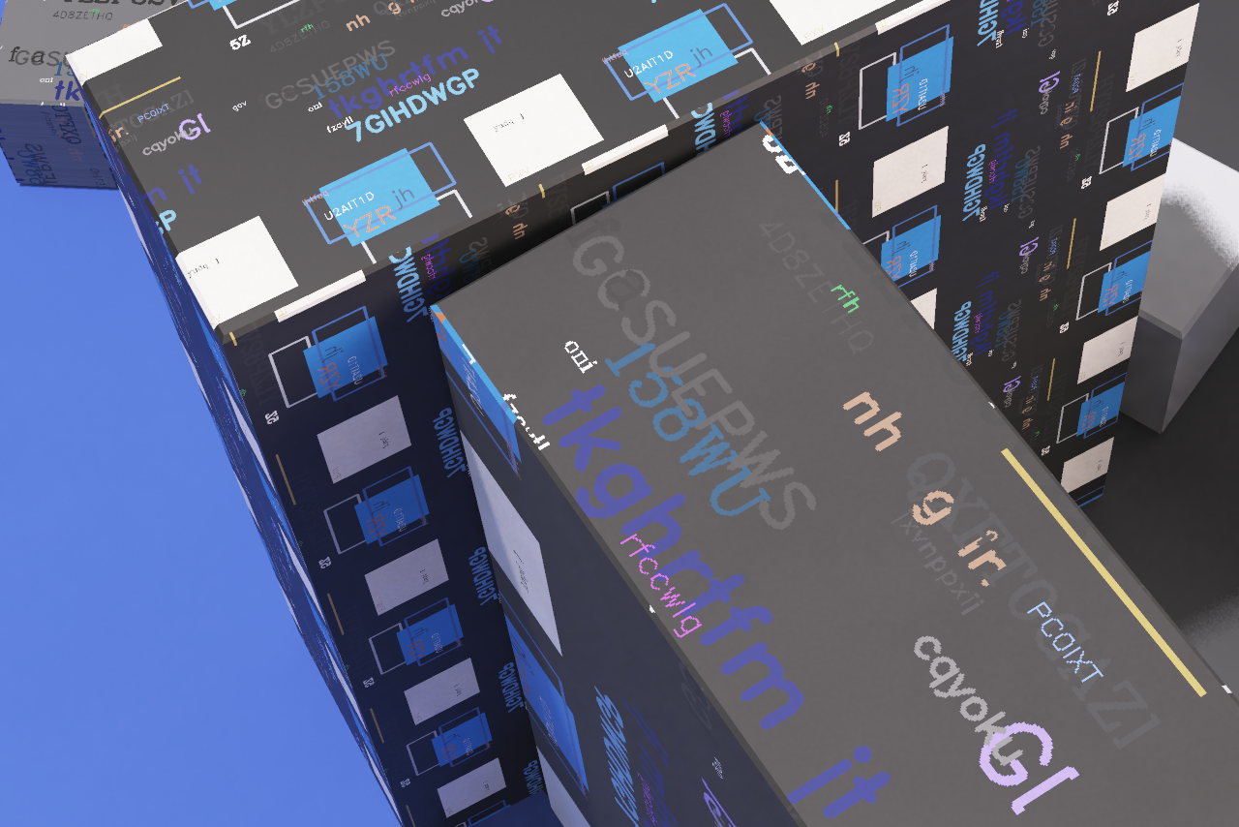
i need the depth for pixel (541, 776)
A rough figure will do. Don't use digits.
Five hundred seventy-four millimetres

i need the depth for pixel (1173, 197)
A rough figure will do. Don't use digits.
Five hundred ninety-two millimetres

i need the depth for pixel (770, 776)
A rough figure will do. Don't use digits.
Three hundred fifty-nine millimetres

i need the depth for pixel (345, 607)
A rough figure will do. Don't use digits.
Four hundred seventy-one millimetres

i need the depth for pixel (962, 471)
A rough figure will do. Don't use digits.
Three hundred seventy-nine millimetres

